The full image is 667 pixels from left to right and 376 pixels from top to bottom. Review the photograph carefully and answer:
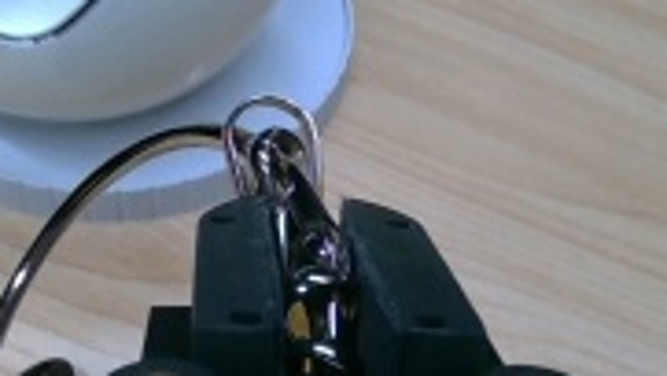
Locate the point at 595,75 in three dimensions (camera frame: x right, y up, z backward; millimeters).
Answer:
(95, 41, -311)

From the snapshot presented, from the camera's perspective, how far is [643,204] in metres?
0.275

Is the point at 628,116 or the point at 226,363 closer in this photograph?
the point at 226,363

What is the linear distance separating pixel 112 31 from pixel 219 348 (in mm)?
134

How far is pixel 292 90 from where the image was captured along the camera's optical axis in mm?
269

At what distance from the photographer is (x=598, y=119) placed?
0.297 m

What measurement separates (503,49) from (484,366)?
0.248m

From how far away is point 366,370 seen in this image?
0.089 m

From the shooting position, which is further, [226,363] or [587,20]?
[587,20]

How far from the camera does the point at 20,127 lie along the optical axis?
24.6 cm

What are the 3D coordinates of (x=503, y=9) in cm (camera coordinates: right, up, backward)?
(6.5, 7.0, -33.0)

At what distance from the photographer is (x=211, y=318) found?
80 mm

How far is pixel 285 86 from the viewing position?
270 mm

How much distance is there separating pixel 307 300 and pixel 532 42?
245mm

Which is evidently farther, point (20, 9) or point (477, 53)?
point (477, 53)

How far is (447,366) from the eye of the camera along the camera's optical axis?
80 mm

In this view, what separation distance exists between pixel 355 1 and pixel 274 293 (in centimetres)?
25.1
